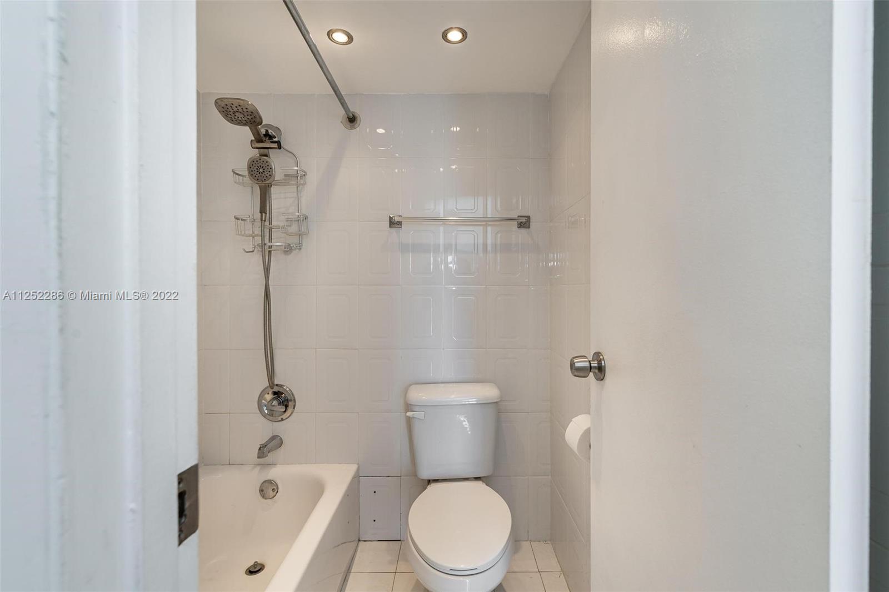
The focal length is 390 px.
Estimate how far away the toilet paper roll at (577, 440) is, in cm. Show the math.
Edge pixels: (583, 414), (582, 459)
Actual size ~ 12.9 cm
Size in the image = sqrt((583 - 582)**2 + (459 - 414)**2) = 45 px
Distance from the camera = focal length * actual size / size in the image = 390 * 12.9 / 45 = 111.8 cm
